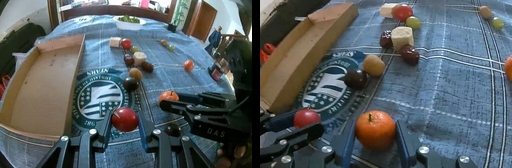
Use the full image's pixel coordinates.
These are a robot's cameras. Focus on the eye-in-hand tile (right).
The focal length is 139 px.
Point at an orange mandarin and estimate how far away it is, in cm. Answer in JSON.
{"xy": [376, 129], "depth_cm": 10.0}
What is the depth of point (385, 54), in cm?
18.8
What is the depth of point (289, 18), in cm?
91.1
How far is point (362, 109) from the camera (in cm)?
15.2
